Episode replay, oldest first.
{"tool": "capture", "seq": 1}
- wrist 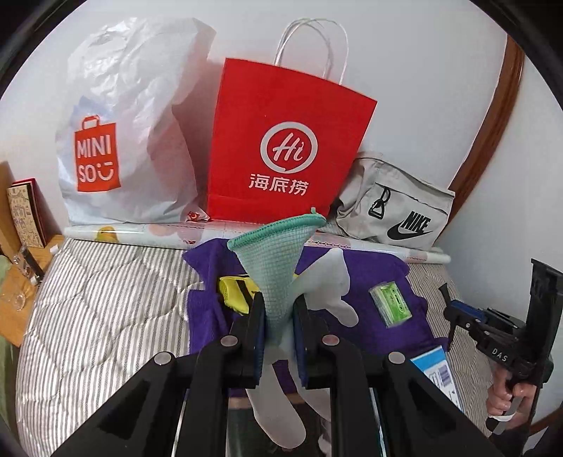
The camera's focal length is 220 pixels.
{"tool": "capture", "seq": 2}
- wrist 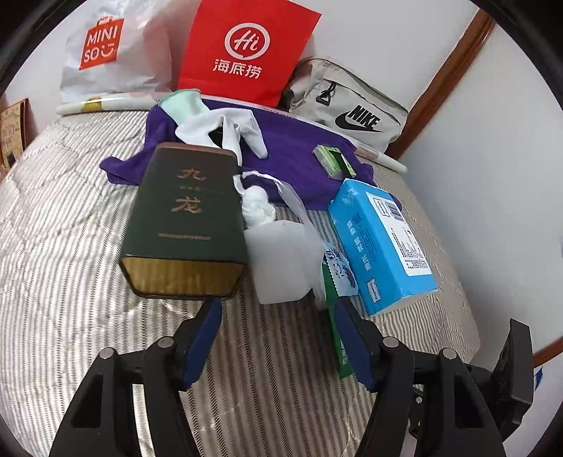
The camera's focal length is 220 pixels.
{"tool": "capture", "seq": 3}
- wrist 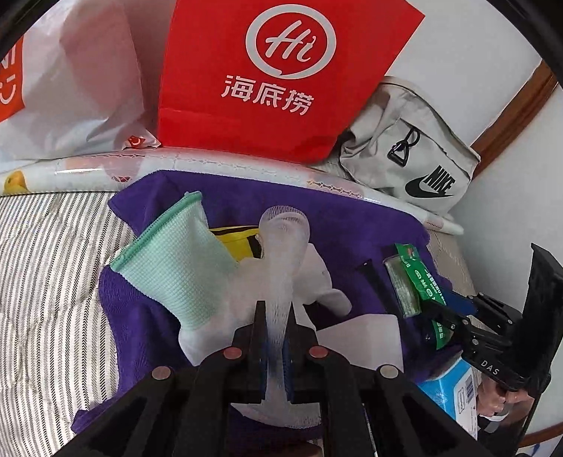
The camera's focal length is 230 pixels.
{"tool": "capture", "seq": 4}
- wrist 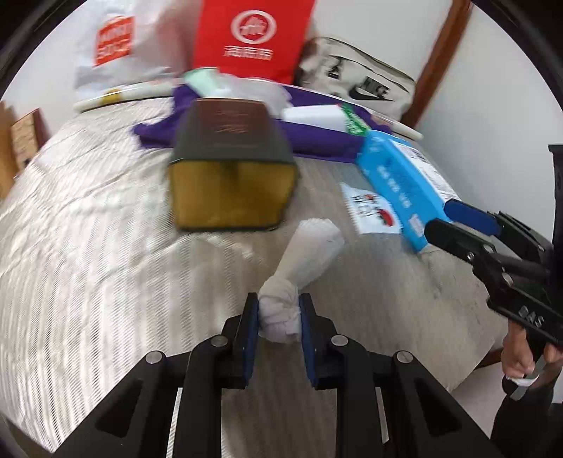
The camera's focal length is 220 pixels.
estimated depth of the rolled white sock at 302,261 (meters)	0.125
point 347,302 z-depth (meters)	0.147
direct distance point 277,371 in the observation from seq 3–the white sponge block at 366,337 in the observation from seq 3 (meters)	0.058
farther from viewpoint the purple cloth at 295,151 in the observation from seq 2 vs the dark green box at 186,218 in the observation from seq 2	purple cloth
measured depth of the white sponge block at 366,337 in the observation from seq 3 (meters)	0.118
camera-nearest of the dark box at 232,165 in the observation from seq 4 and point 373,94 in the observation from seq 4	dark box at 232,165 in the observation from seq 4
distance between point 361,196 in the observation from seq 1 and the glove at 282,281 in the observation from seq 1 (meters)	0.348
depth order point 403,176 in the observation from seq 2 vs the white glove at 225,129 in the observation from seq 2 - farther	point 403,176 in the observation from seq 2
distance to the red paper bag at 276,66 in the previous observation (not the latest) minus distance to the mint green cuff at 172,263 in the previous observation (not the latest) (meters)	0.076
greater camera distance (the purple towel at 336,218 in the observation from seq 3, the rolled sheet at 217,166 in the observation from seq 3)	purple towel
